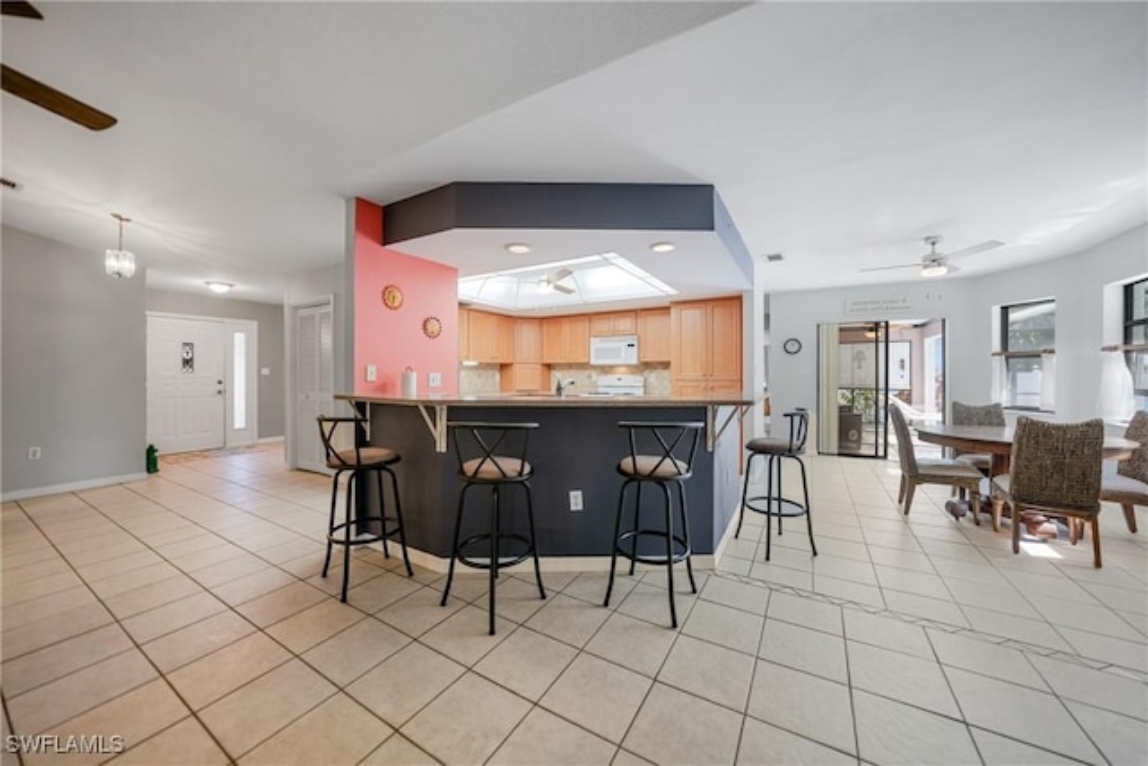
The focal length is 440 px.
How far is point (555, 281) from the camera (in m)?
4.37
